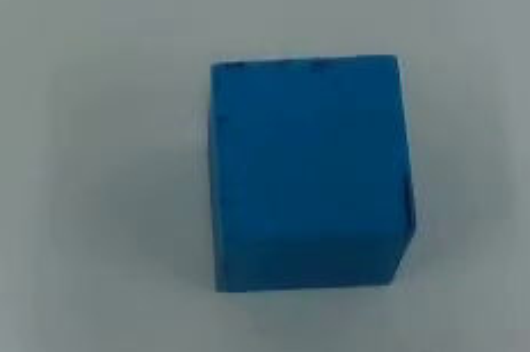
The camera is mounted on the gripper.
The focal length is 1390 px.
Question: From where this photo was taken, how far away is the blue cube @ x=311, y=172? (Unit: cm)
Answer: 35.0 cm

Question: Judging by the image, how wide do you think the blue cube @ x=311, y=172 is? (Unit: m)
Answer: 0.050 m

